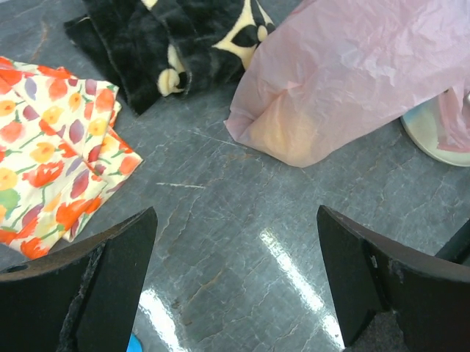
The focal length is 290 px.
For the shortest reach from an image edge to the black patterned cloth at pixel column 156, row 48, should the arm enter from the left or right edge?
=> left
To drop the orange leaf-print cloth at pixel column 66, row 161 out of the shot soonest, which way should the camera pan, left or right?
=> right
